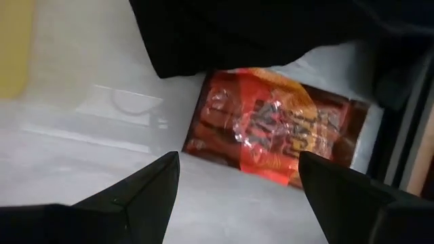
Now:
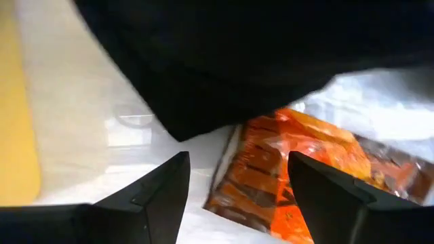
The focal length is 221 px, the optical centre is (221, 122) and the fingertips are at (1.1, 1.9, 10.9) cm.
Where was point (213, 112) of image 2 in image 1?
[199, 57]
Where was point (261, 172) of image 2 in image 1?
[226, 116]
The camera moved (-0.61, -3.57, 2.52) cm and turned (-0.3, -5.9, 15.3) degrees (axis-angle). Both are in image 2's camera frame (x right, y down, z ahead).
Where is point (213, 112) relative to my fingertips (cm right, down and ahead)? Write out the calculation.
Same point in image 1: (199, 57)
Lens distortion: small
Corrected for the turn = (199, 57) rotated by (0.3, 5.9, -15.3) degrees = (205, 61)
Shift in y = 61 − 112 = -51 px
Pixels from centre = 61 − 122 = -61 px
Depth = (focal length × move down − pixels from centre × move ahead) / shift = (221 × (-3.57) − (-61) × 2.52) / (-51) = (-788.97 − (-153.72)) / (-51) = -635.25 / (-51) = 12.5 cm
Right of the camera = (x − centre x) × depth / focal length = (213 − 221) × 12.5 / 221 = -0.5 cm
Down from the camera = (y − centre y) × depth / focal length = (112 − 122) × 12.5 / 221 = -0.6 cm
Offset = (right, down, depth) − fingertips = (-0.5, -0.6, 12.5) − (1.1, 1.9, 10.9) = (-1.6, -2.5, 1.6) cm
Between the fingers? no
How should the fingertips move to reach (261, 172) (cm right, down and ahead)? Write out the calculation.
Same point in image 1: (226, 116)
Lens distortion: small
Corrected for the turn = (226, 116) rotated by (0.3, 5.9, -15.3) degrees = (247, 111)
Shift in y = 111 − 172 = -61 px
Pixels from centre = 111 − 122 = -11 px
Depth = (focal length × move down − pixels from centre × move ahead) / shift = (221 × (-3.57) − (-11) × 2.52) / (-61) = (-788.97 − (-27.72)) / (-61) = -761.25 / (-61) = 12.5 cm
Right of the camera = (x − centre x) × depth / focal length = (261 − 221) × 12.5 / 221 = 2.3 cm
Down from the camera = (y − centre y) × depth / focal length = (172 − 122) × 12.5 / 221 = 2.8 cm
Offset = (right, down, depth) − fingertips = (2.3, 2.8, 12.5) − (1.1, 1.9, 10.9) = (1.2, 0.9, 1.6) cm
Between the fingers? maybe
